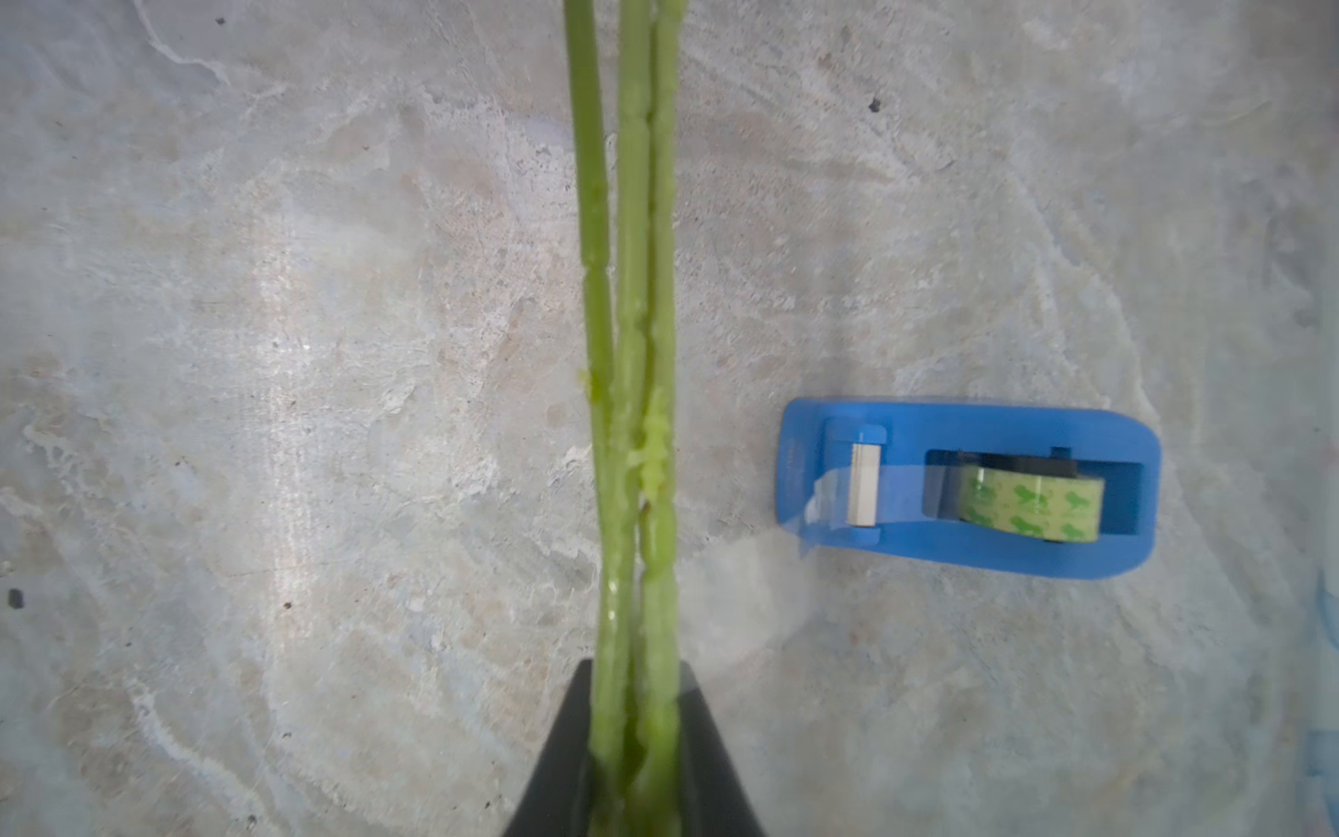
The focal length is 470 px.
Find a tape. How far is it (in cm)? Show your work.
Location: (1025, 503)
Edge pixels: (1027, 535), (1033, 475)
Size in the image = √((1033 − 1027)² + (535 − 475)²) = 60 px
Real size ≈ 1.8 cm
Distance = focal length × real size / size in the image = 470 × 1.8 / 60 = 14.1 cm
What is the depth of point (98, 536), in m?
0.17
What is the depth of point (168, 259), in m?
0.17
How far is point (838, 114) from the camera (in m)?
0.19
